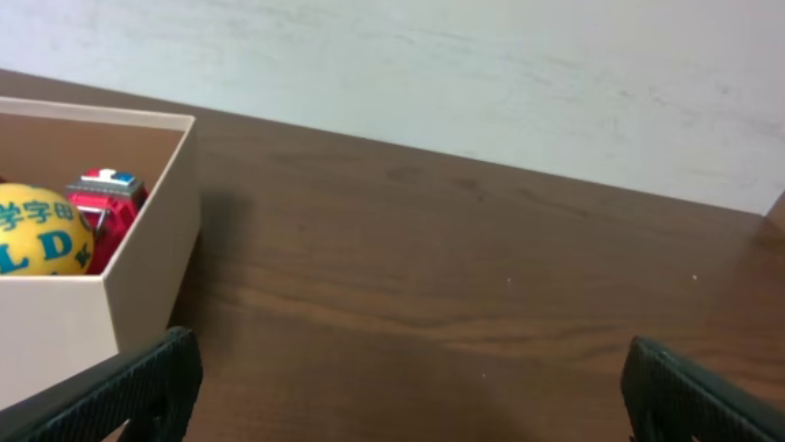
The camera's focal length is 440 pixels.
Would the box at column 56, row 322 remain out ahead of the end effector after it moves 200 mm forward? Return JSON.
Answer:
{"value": false}
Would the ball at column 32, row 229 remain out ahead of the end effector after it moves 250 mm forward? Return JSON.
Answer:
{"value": false}
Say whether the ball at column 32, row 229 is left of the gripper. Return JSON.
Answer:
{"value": true}
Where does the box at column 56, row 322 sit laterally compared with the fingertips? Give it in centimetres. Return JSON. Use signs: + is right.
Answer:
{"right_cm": -15.0}
